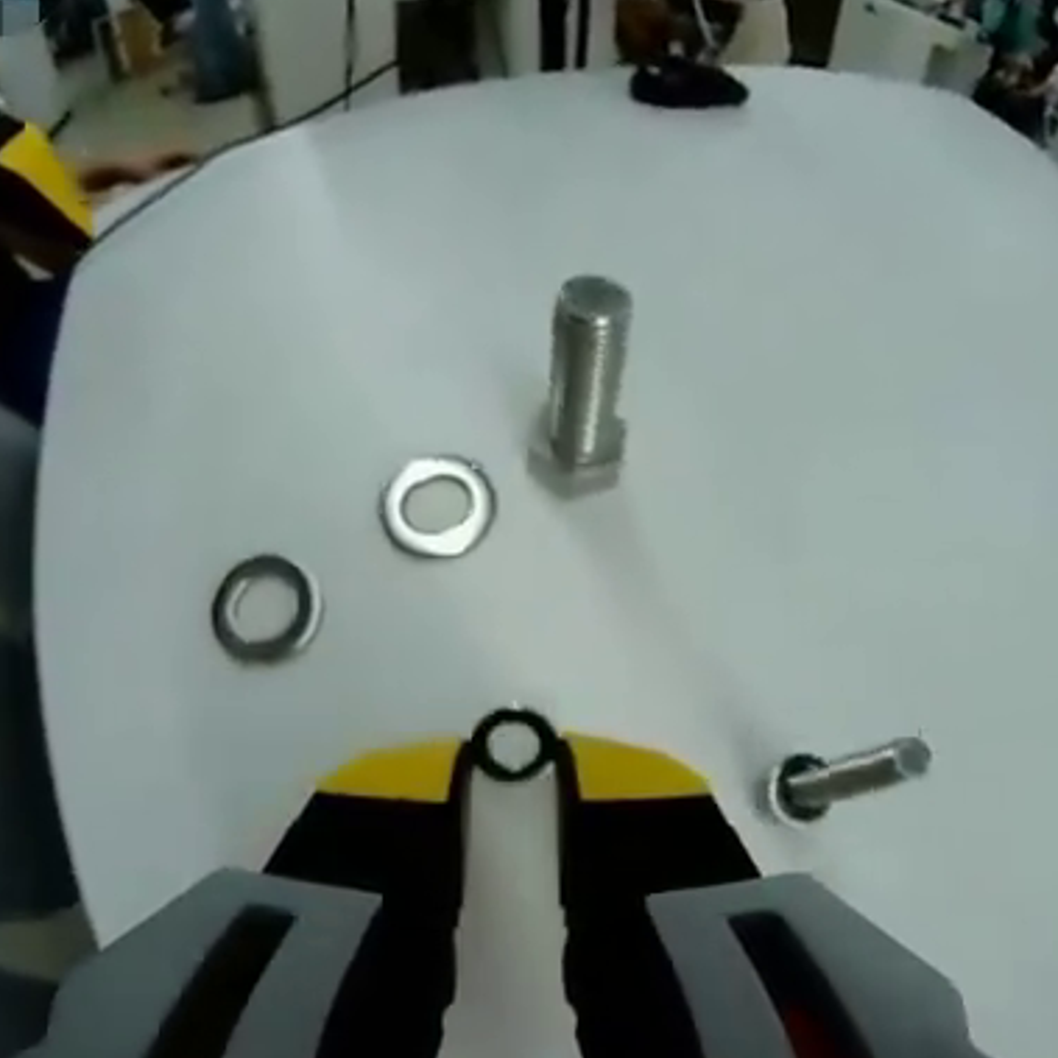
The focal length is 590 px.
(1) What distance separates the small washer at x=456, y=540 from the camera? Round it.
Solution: 7 inches, roughly.
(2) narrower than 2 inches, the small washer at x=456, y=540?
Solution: Yes
